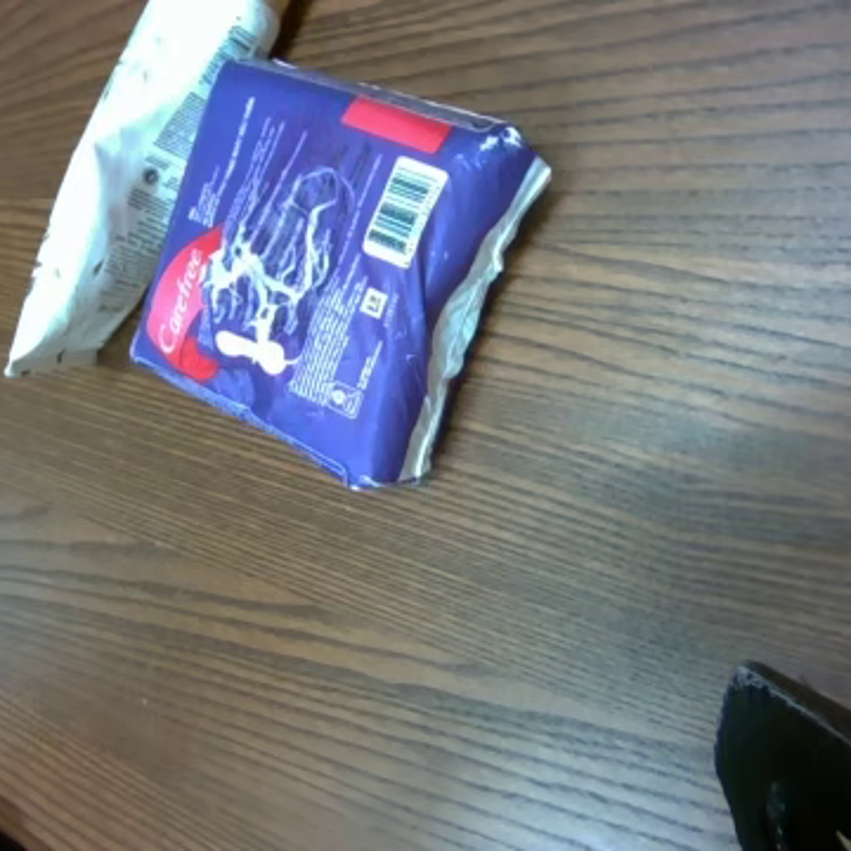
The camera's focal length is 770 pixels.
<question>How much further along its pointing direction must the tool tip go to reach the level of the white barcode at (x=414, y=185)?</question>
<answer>18 cm</answer>
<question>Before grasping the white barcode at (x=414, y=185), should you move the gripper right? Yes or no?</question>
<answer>yes</answer>
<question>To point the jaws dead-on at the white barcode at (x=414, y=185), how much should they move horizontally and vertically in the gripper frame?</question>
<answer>2 cm right / 4 cm up</answer>
